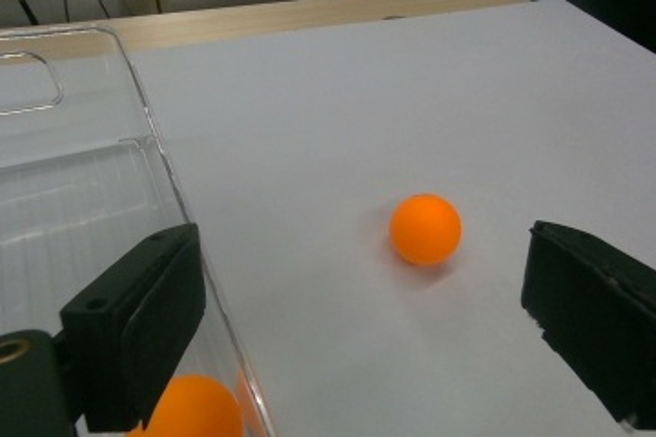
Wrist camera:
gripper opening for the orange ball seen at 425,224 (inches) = 1.5
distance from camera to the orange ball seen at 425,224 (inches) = 8.2
